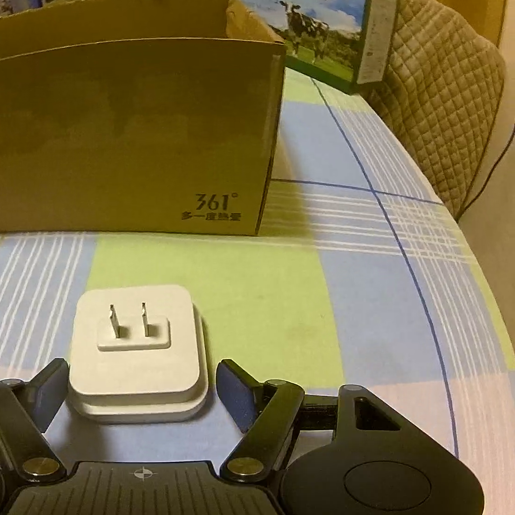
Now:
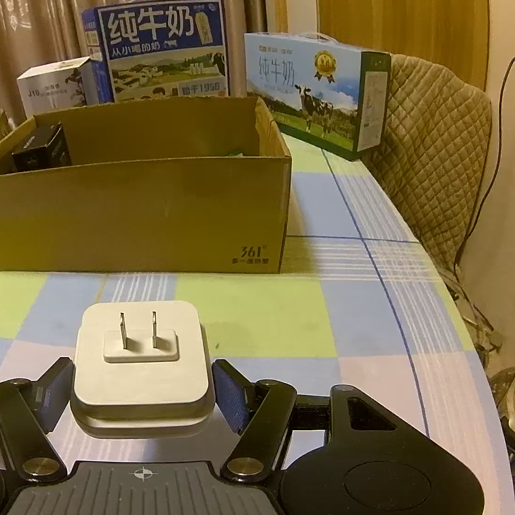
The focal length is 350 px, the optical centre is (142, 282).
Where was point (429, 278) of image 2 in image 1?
[462, 257]
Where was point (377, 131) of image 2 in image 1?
[380, 64]
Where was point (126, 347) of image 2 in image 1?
moved
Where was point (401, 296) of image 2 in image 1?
[431, 282]
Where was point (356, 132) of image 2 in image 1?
[357, 60]
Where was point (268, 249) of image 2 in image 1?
[240, 199]
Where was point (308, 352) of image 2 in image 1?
[301, 375]
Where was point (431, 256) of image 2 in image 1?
hidden
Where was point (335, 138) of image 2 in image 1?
[330, 66]
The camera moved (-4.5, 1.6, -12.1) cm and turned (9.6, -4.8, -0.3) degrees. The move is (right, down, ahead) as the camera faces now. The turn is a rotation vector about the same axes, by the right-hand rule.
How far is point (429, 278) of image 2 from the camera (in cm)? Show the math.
In image 1: (462, 257)
Lens distortion: too large to triangulate
Estimated depth ≈ 29.4 cm
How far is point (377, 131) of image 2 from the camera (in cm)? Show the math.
In image 1: (380, 64)
Lens distortion: too large to triangulate
Estimated depth ≈ 49.3 cm
